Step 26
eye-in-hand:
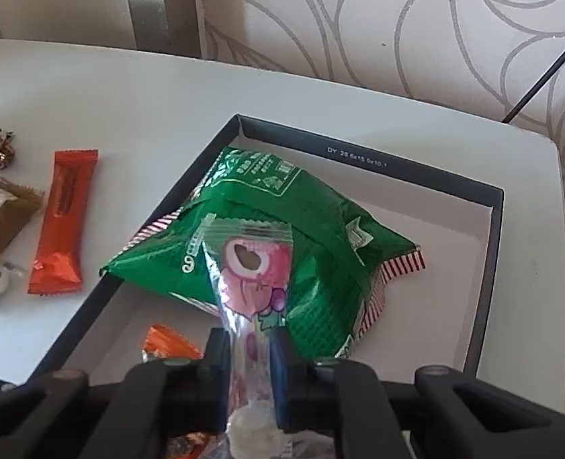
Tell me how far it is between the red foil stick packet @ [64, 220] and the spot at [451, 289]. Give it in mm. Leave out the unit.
233
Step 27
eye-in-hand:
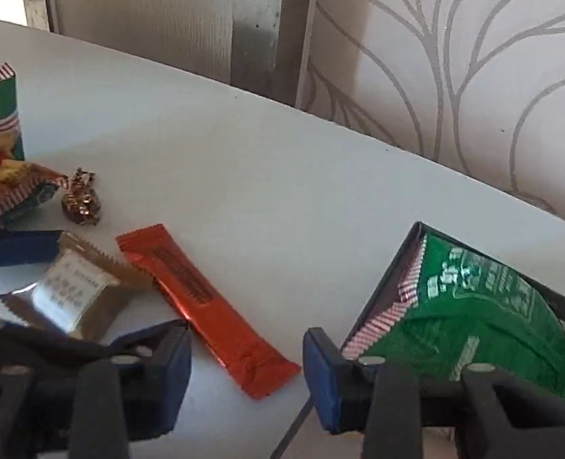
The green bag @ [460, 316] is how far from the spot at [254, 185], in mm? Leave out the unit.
177
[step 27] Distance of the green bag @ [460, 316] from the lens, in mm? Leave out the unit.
196
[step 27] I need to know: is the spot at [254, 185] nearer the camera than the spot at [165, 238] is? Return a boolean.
false
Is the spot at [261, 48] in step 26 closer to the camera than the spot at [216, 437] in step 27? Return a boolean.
false
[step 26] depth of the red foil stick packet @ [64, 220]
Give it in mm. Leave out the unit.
288
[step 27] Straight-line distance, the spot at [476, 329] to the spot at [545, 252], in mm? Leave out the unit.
177
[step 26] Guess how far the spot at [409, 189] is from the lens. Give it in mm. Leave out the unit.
292
